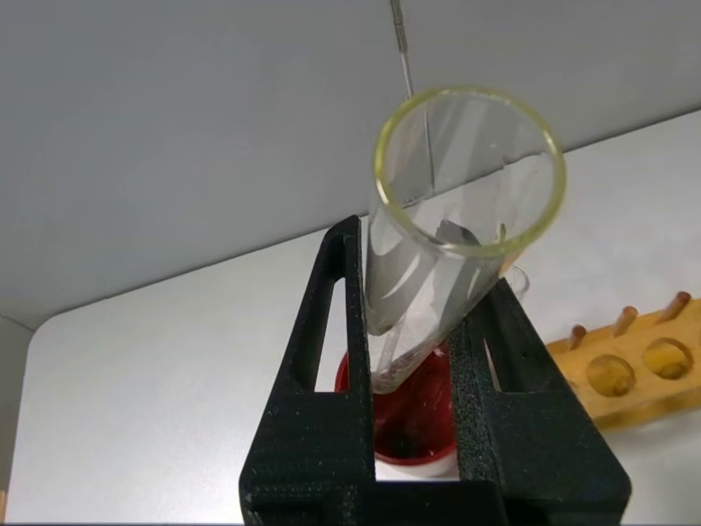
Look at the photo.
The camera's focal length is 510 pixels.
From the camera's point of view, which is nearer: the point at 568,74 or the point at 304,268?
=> the point at 568,74
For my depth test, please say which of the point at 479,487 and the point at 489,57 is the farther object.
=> the point at 489,57
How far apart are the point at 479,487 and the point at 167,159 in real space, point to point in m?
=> approximately 0.336 metres
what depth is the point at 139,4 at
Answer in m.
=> approximately 0.258 metres
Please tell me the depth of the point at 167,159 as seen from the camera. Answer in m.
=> approximately 0.352 metres
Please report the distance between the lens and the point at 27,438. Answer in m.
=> approximately 0.433 metres
